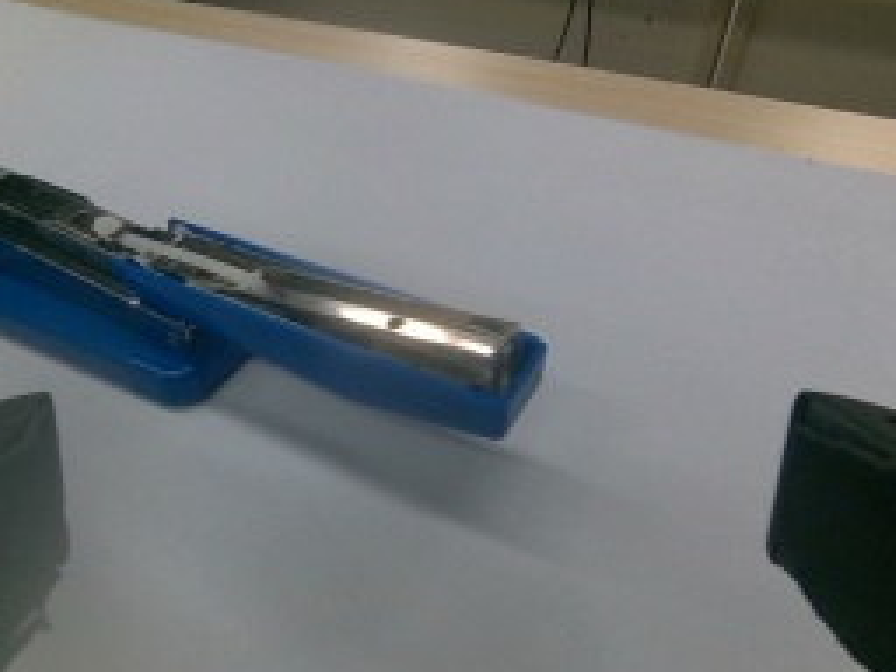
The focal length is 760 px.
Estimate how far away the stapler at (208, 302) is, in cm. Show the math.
True size ~ 4.7 cm
Edges: (174, 404), (231, 239)
Size in the image = sqrt((231 - 174)**2 + (404 - 239)**2) = 175 px
Distance = focal length * true size / size in the image = 760 * 4.7 / 175 = 20.4 cm
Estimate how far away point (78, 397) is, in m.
0.210
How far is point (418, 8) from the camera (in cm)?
140.6
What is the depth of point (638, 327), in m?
0.221
